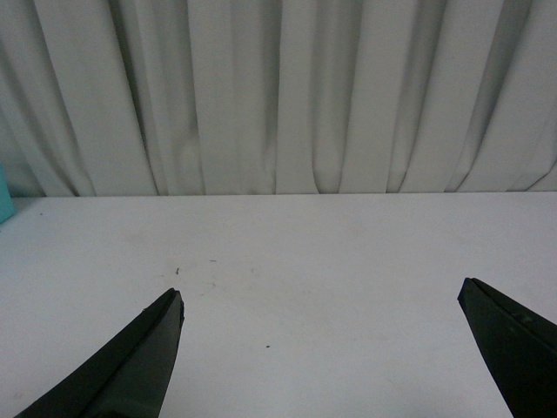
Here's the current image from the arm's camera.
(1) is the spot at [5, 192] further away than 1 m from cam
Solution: no
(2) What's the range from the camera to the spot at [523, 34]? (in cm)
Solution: Close to 49.9 cm.
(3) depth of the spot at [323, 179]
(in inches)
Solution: That's 23.9 in.
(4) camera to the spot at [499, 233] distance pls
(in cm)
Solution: Estimated at 60.5 cm.
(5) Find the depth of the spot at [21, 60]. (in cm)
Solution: Around 50.1 cm.
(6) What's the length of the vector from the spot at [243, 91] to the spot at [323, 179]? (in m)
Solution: Just about 0.200 m.
